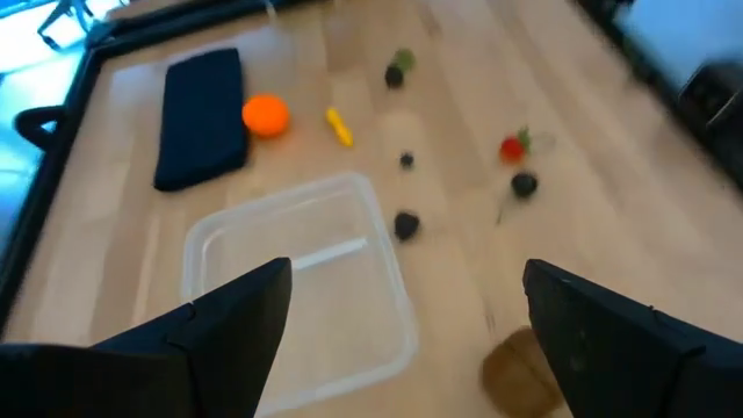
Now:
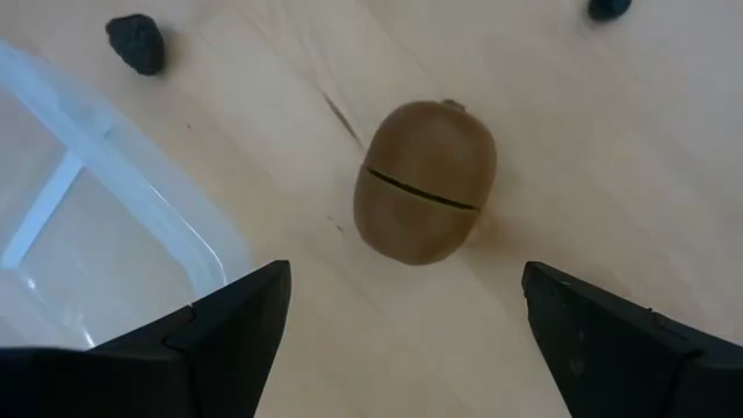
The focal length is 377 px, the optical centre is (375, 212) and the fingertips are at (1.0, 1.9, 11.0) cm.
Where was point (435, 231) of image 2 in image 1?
[533, 401]
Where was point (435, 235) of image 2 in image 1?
[533, 403]
